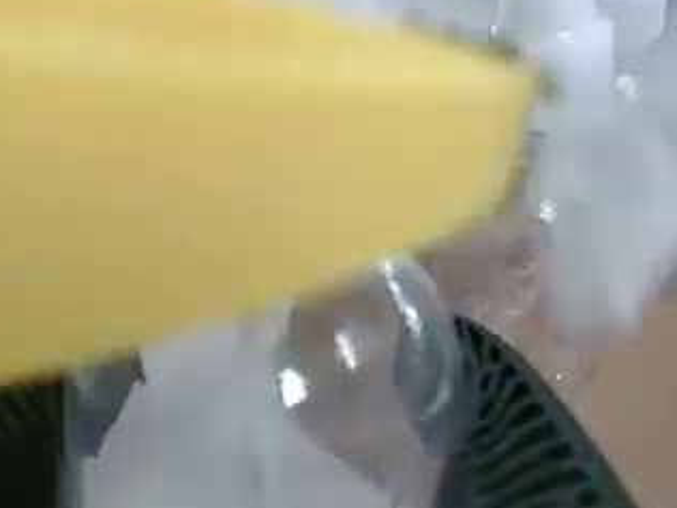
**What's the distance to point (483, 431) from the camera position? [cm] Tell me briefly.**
Approximately 10.7 centimeters.

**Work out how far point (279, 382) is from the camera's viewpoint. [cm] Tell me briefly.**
10.6 centimeters or so.

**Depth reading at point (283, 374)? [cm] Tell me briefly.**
The depth is 10.6 centimeters.

